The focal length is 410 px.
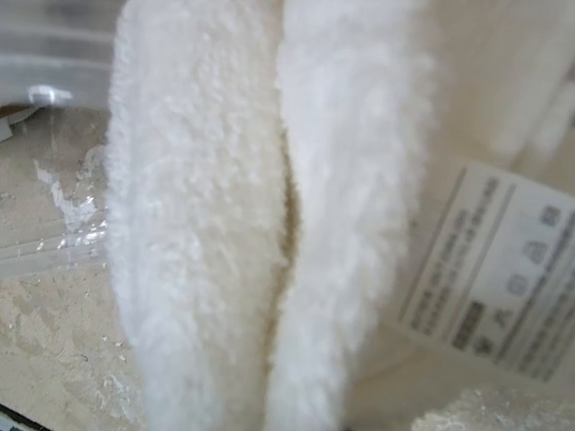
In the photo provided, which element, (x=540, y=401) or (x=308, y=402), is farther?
(x=540, y=401)

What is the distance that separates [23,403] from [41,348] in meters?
0.040

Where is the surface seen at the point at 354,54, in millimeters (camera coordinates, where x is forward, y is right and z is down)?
(63, 10, -23)

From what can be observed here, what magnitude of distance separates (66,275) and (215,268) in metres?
0.231

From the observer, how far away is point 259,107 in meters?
0.067

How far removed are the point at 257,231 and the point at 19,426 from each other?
0.301 m

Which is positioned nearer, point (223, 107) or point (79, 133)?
point (223, 107)

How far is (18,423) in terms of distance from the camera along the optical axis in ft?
0.910

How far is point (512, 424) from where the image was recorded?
0.598 feet

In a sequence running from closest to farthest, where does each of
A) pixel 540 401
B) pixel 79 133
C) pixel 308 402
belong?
pixel 308 402, pixel 540 401, pixel 79 133

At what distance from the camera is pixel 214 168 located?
66 millimetres

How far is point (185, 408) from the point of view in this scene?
0.212ft

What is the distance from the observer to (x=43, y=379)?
26.7 centimetres

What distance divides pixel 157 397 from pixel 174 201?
2.9 cm

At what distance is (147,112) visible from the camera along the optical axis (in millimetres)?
69

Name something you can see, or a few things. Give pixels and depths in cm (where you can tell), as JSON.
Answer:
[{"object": "folded white towel", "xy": [205, 188], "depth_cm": 6.6}, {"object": "care label", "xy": [522, 272]}]

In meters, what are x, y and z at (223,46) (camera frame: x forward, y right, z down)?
(0.068, -0.011, -0.027)

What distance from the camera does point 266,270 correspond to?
0.221 feet
